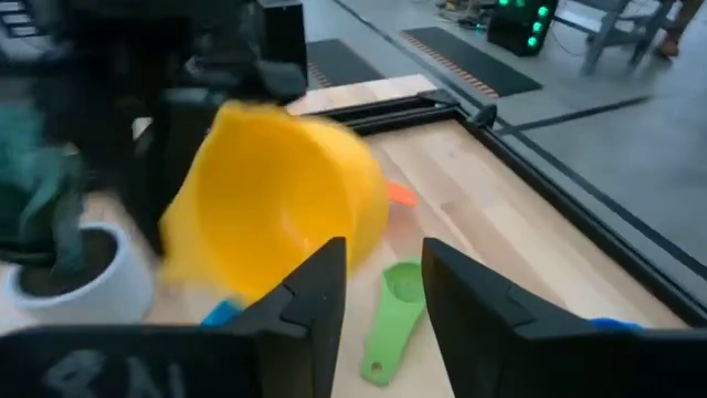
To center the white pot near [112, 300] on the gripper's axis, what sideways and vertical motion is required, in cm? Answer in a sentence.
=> To center the white pot near [112, 300] on the tool axis, the gripper moves 23.1 cm to the left and 14.3 cm down.
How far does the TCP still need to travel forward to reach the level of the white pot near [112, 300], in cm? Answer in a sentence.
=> Ignoring sideways offset, the white pot near [112, 300] is ahead of the fingertips along the gripper's pointing direction by 17.3 cm.
